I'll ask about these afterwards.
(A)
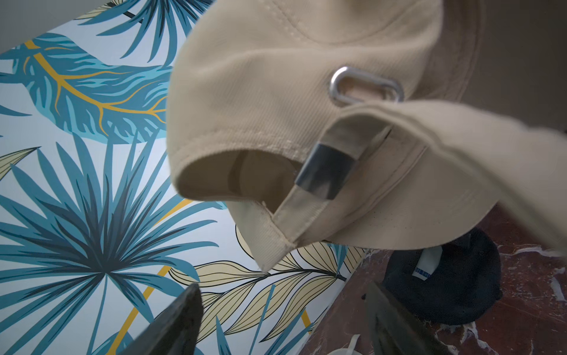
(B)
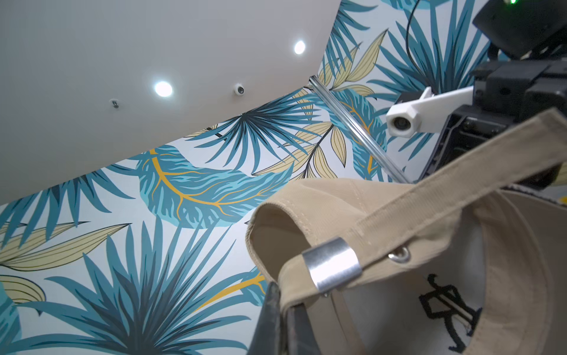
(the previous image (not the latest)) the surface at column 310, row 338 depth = 0.504 m
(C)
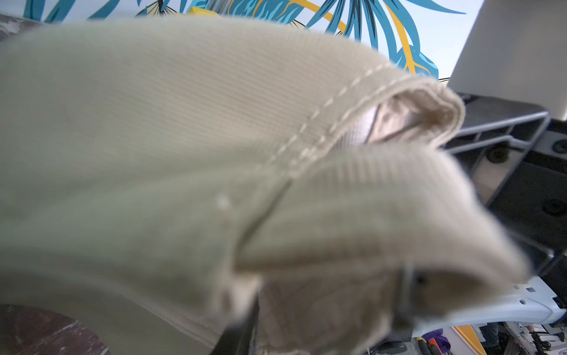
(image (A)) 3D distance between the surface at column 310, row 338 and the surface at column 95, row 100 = 0.761 m
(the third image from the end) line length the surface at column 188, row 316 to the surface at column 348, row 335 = 0.484 m
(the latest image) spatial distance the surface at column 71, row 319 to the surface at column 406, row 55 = 0.707 m
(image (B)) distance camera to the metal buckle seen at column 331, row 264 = 0.080 m
